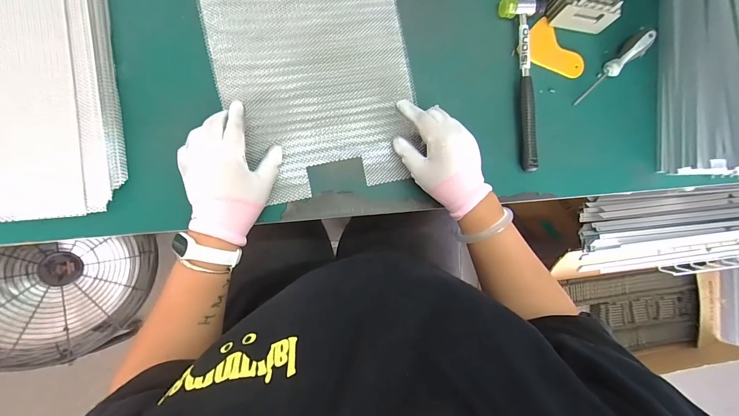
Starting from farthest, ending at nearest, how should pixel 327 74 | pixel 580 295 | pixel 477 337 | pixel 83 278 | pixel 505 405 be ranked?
pixel 580 295
pixel 83 278
pixel 327 74
pixel 477 337
pixel 505 405

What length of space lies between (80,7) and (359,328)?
0.46 m

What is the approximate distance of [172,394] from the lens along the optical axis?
0.724 ft

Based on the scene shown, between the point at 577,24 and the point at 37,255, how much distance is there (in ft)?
3.77

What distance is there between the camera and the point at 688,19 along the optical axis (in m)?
0.47

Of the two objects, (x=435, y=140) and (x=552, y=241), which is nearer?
(x=435, y=140)

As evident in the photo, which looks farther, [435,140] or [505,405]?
[435,140]

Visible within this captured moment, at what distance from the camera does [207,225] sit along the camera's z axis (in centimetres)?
37.3

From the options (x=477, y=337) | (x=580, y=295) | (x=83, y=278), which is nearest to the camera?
(x=477, y=337)

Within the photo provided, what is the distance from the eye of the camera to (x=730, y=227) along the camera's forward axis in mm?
727

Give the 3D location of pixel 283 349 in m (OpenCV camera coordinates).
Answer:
(-0.064, 0.105, 0.247)

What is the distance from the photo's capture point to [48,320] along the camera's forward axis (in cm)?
78.0

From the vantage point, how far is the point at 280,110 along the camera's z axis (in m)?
0.43

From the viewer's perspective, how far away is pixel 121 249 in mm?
899

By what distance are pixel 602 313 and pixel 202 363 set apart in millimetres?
1097

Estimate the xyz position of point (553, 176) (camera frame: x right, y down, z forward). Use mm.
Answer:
(412, -70, 746)

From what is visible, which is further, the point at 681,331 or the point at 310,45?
the point at 681,331

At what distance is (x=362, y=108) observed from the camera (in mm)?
453

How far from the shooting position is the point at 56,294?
0.78m

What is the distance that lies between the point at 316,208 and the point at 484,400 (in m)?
0.30

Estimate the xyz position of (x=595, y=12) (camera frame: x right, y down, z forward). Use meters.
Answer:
(0.316, -0.274, 0.466)

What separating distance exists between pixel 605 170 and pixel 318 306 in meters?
0.62

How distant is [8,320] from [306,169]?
80.5 cm
